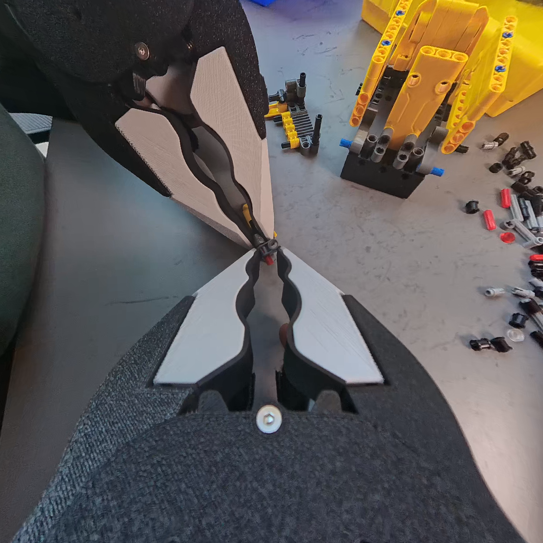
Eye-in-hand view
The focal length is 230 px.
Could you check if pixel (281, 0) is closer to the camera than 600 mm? Yep.
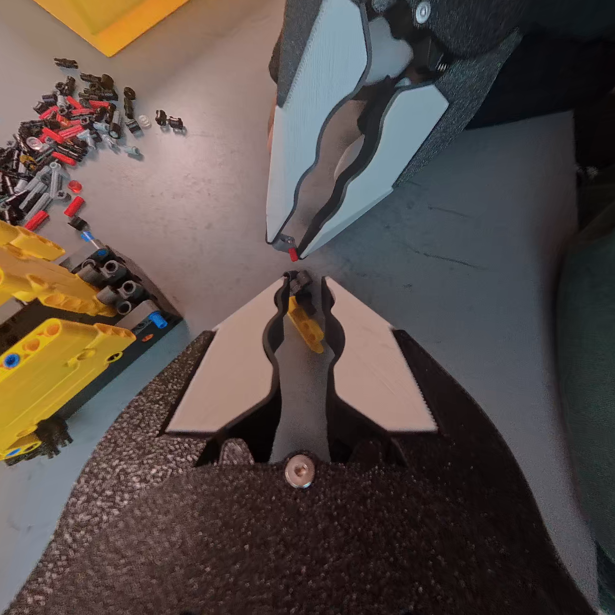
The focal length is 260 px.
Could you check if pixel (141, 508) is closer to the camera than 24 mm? Nope.
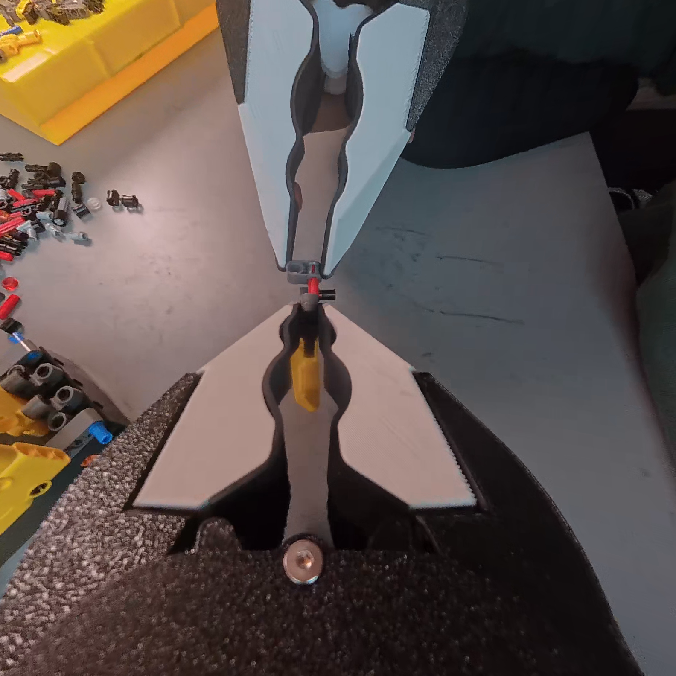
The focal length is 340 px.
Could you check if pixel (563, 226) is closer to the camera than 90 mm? Nope.
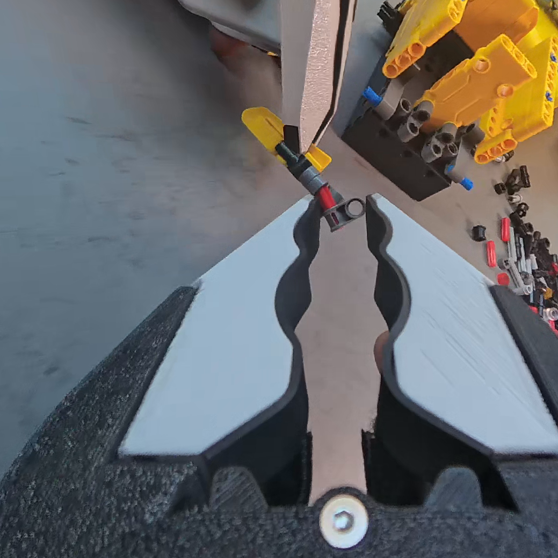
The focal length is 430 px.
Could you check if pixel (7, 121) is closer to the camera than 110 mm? Nope.
